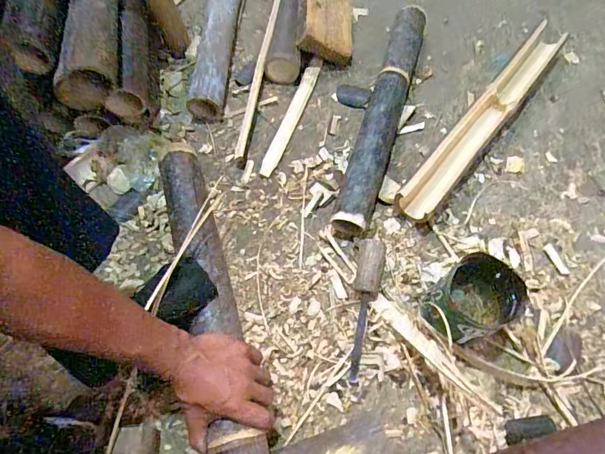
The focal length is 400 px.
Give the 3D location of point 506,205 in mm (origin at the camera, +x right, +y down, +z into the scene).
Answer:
(347, -37, 679)

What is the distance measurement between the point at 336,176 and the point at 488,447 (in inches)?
18.10

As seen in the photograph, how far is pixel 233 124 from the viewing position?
0.769m

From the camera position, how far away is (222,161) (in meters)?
0.741

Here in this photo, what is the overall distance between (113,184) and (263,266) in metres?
0.325

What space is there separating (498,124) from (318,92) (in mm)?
338

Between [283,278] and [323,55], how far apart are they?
1.483ft

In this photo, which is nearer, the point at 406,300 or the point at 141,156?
the point at 406,300

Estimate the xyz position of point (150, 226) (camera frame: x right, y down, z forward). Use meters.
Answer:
(-0.262, -0.001, 0.689)

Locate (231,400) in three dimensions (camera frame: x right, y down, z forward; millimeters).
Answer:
(-83, 202, 465)

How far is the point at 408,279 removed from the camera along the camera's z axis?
0.632 metres

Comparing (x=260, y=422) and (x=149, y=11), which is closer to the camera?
(x=260, y=422)

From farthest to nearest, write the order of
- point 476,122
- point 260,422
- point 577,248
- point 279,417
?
point 476,122, point 577,248, point 279,417, point 260,422

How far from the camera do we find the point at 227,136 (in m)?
0.763

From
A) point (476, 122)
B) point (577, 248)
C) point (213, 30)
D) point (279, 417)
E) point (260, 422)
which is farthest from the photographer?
point (213, 30)

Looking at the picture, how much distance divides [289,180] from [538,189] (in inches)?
17.07

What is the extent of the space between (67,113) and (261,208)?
36.2cm

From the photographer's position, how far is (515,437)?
21.19 inches

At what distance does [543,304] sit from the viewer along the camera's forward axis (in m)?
0.611

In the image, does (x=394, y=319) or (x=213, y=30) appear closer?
(x=394, y=319)

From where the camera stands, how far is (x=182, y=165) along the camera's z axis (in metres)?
0.666

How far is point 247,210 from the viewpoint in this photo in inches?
27.55

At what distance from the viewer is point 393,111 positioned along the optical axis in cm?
68.2
